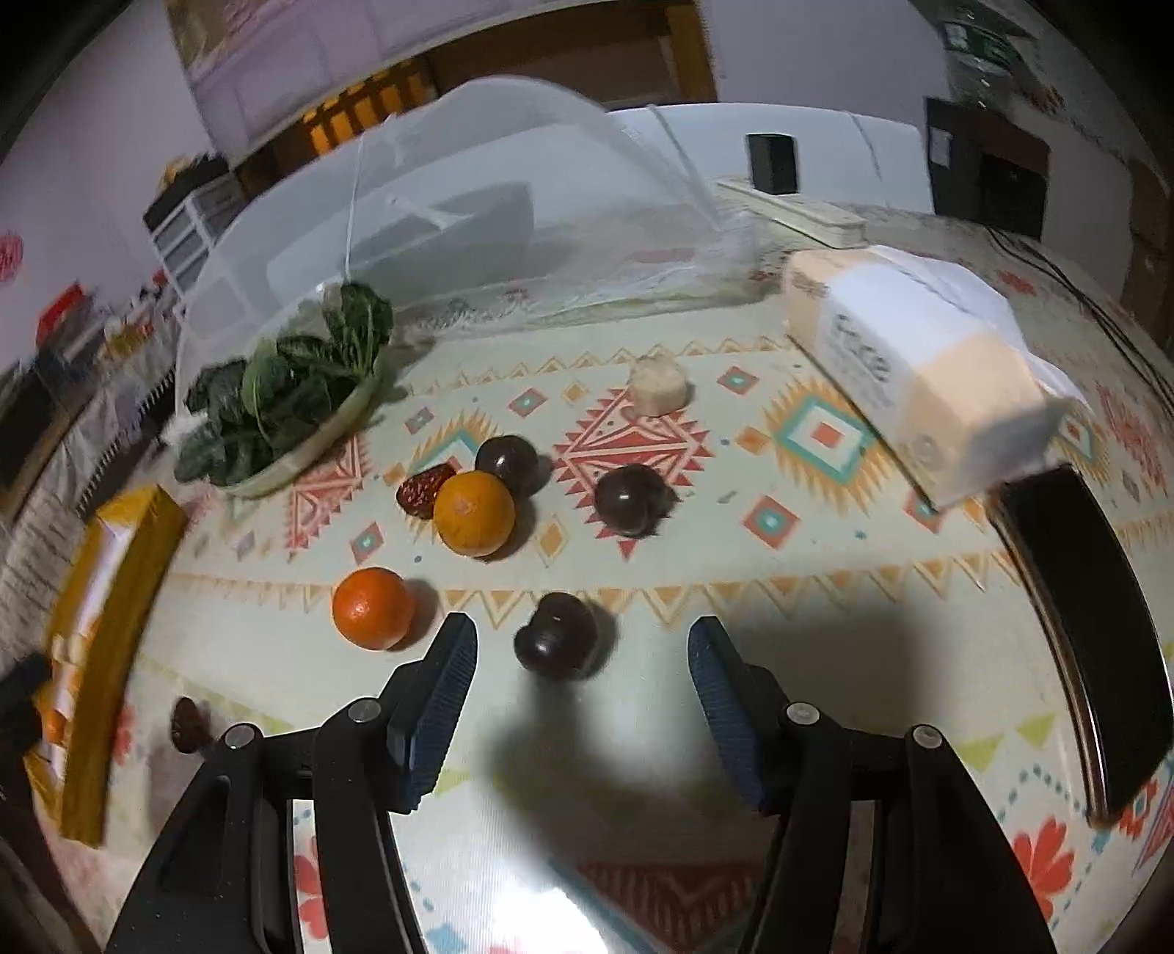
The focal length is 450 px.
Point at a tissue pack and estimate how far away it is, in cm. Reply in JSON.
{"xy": [919, 368], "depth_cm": 12.5}
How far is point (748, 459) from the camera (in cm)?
18.4
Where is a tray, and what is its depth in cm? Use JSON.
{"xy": [321, 443], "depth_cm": 25.4}
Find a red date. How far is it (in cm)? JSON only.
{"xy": [423, 488], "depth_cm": 19.7}
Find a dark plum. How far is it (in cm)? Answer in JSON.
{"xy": [557, 635], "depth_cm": 13.2}
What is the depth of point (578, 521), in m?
0.185
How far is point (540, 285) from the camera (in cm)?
28.6
